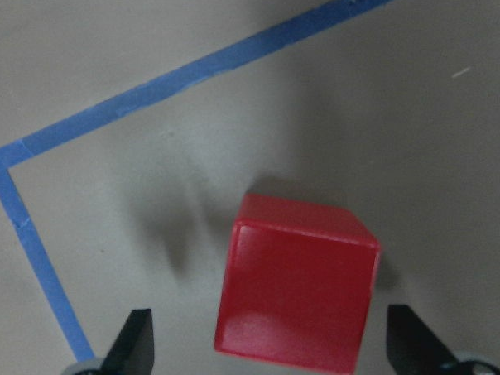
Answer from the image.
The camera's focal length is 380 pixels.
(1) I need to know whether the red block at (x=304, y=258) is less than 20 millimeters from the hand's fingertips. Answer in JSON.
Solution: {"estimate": false}
